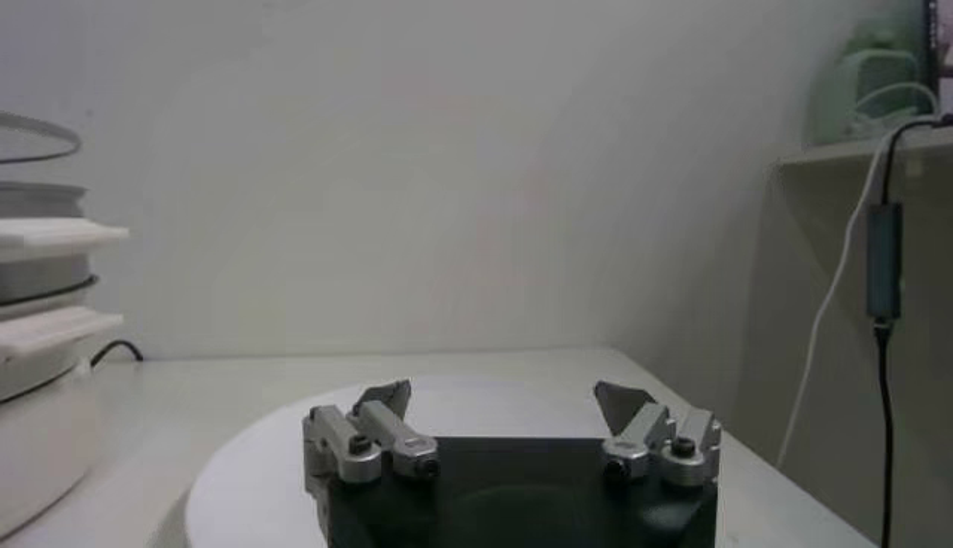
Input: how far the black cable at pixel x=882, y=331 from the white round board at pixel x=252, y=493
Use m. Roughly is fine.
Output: 0.61
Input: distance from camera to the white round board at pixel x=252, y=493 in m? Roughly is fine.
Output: 0.31
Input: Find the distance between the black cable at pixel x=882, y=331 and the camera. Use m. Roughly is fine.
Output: 0.52
